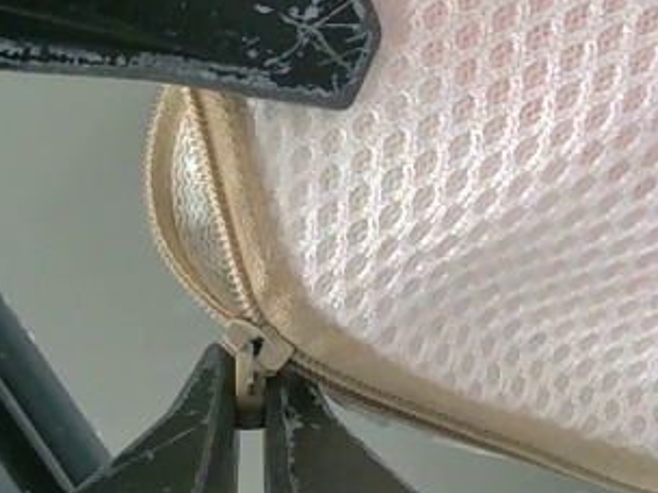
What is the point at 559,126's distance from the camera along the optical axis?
0.377 feet

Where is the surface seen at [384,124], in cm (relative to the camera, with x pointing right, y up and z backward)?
(0.7, 1.6, -11.3)

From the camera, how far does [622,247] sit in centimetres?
12.2

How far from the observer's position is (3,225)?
26.4 cm

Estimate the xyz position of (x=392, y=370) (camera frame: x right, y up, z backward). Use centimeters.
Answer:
(0.9, -1.8, -12.0)

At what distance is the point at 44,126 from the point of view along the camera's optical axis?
25.1cm

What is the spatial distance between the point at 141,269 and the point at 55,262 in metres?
0.032

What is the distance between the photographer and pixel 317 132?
0.113 metres

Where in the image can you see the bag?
[602,132]

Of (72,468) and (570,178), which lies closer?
(570,178)

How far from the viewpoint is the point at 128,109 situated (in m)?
0.239

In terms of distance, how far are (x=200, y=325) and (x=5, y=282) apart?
7.3 cm

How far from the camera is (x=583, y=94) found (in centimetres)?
11.4

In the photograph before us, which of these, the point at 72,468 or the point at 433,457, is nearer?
the point at 433,457

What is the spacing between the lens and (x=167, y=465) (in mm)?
90

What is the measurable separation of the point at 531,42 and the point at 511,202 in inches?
0.84

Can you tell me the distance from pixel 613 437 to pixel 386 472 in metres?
0.058

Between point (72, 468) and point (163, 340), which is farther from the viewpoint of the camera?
point (72, 468)
